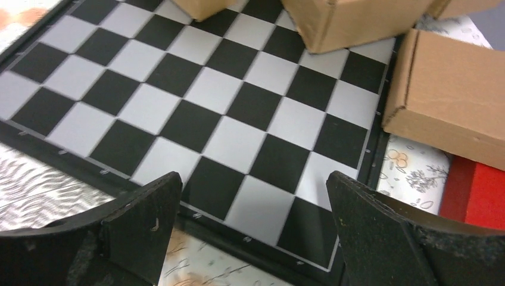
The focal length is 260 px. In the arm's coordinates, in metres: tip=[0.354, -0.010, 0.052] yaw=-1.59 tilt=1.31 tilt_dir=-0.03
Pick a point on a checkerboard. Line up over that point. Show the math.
Checkerboard: pixel (209, 89)
Spot straight below the gripper: (252, 190)
Error right in the picture ≈ -0.035 m
Error up in the picture ≈ 0.081 m
Picture right, in the arm's axes = (cos(yaw), sin(yaw)) = (cos(-1.59), sin(-1.59)) = (-0.019, -1.000)
Picture up, in the arm's axes = (-sin(yaw), cos(yaw)) = (1.000, -0.019)
Move = error right × picture right + error up × picture up = -0.035 × (-0.019, -1.000) + 0.081 × (1.000, -0.019) = (0.082, 0.033) m
Goal = tip + move = (0.354, -0.010) + (0.082, 0.033) = (0.436, 0.023) m
Distance to move = √(0.082² + 0.033²) = 0.088 m
Already lined up (within 0.02 m)? 0.088 ≥ 0.02, so no
